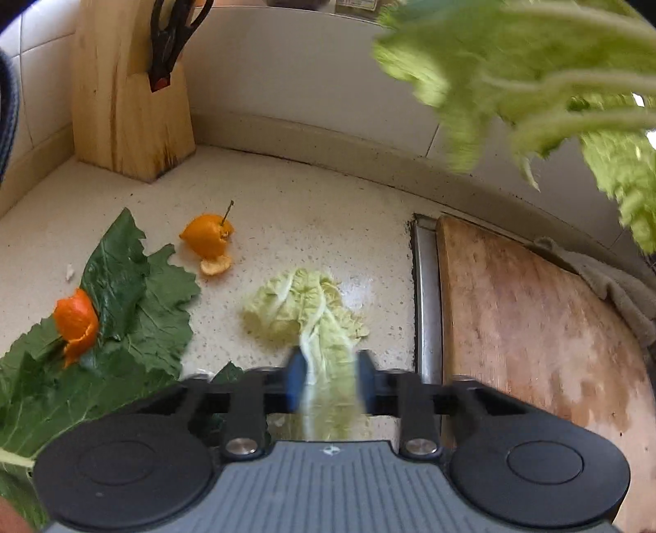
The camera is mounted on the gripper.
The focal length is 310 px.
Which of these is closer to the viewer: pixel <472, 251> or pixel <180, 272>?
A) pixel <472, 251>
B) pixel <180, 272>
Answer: B
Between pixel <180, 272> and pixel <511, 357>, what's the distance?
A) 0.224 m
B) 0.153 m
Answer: A
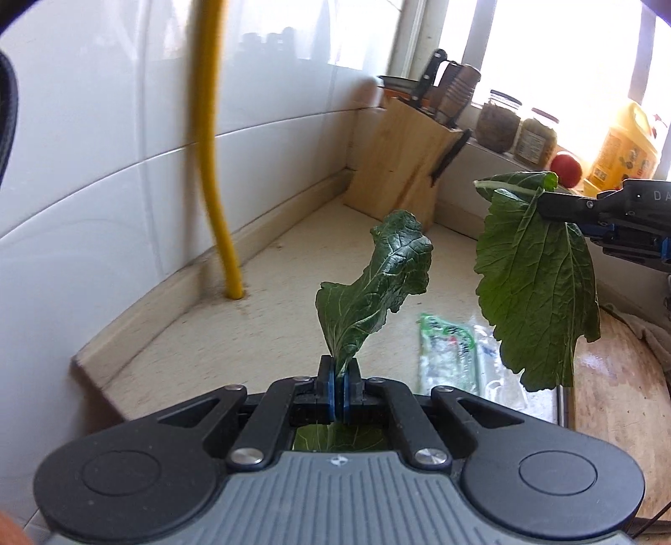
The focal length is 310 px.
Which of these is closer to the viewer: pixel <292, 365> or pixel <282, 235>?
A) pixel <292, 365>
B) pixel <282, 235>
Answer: A
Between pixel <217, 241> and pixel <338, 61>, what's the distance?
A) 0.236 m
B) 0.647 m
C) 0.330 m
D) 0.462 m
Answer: C
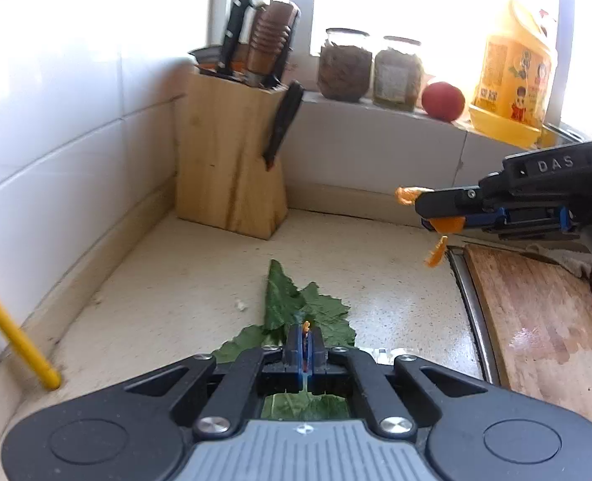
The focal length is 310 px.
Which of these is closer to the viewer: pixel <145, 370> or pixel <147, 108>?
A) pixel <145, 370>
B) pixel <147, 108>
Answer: A
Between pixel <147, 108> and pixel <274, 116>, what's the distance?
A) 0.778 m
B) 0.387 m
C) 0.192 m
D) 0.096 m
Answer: C
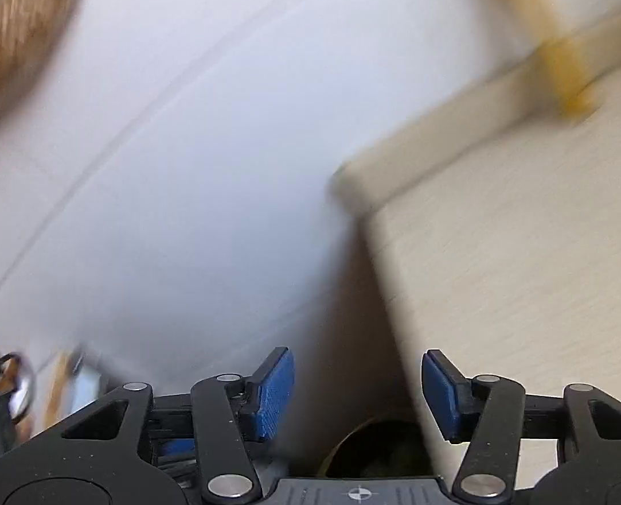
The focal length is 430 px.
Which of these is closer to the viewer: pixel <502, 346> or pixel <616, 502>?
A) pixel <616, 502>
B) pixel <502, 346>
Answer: A
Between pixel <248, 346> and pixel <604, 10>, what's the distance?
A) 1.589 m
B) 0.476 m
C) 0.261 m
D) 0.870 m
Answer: B
